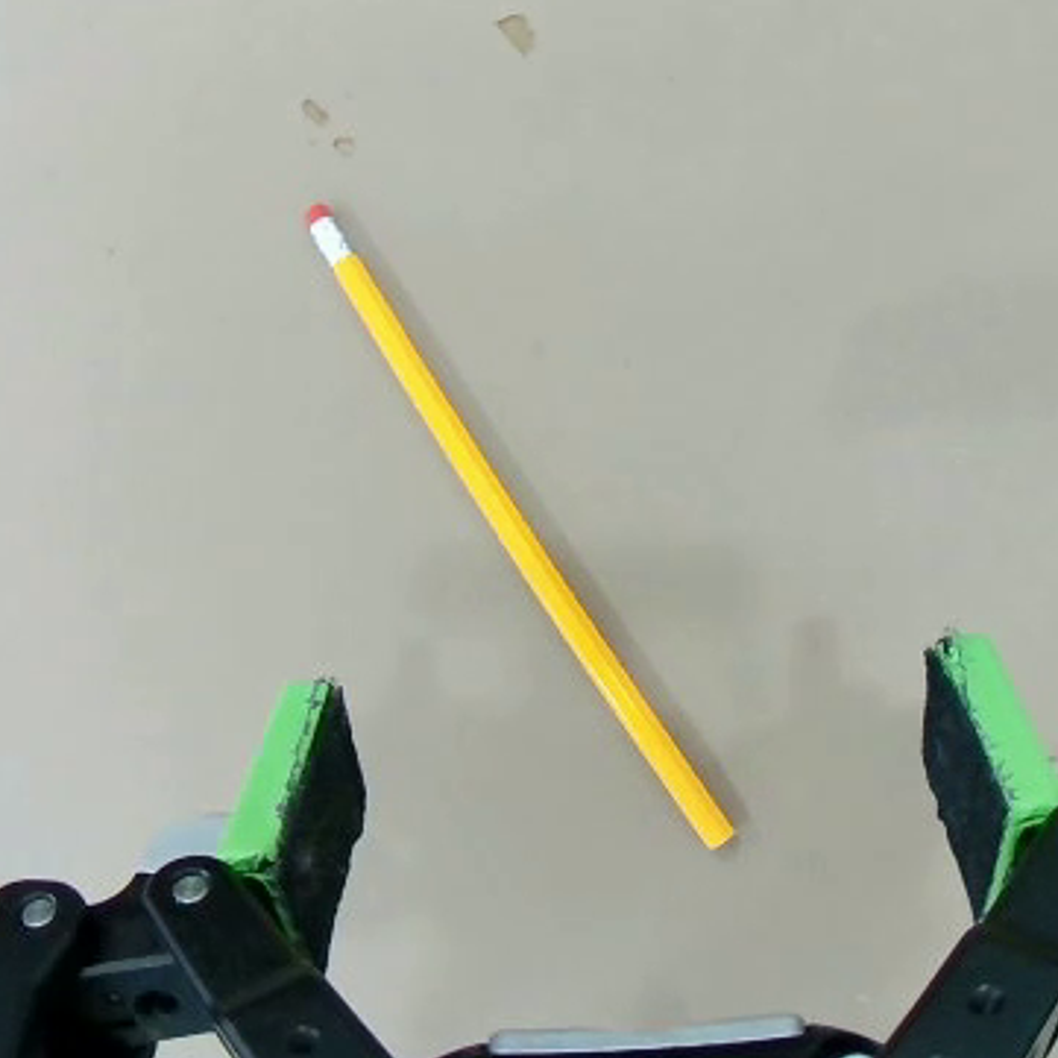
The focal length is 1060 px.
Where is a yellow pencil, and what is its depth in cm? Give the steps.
Location: (479, 476)
Opposite edges: (308, 214), (719, 841)
Size in the image = sqrt((719 - 308)^2 + (841 - 214)^2) = 750 px
True size: about 18.4 cm
Depth = focal length * true size / size in the image = 1060 * 18.4 / 750 = 26.0 cm
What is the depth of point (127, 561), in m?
0.267
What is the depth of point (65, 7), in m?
0.290
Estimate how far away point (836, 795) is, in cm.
23.3
